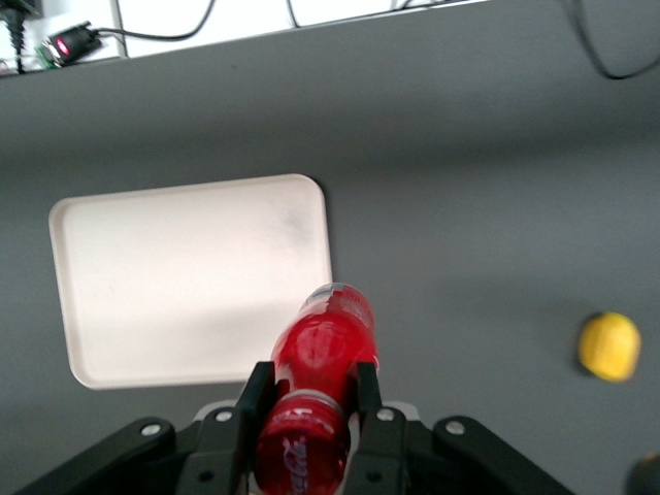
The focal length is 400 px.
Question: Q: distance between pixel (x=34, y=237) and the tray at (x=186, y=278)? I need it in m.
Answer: Approximately 0.227 m.

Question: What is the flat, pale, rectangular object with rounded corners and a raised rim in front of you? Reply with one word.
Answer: Tray

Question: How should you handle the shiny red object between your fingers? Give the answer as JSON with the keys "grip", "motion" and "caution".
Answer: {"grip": "firm but gentle, with both fingers on opposite sides", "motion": "slow and steady", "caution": "avoid squeezing hard, as the smooth rounded surface could slip or dent"}

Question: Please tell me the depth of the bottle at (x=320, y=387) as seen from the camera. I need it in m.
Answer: Approximately 0.139 m.

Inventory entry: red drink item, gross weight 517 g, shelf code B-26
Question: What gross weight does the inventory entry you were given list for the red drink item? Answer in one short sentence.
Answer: The listed gross weight is 517 g.

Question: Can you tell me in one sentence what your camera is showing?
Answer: My black gripper is around a shiny red bottle with white lettering, above a grey surface with a pale rectangular tray and a small yellow object on it.

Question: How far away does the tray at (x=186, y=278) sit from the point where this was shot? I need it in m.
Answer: Approximately 0.544 m.

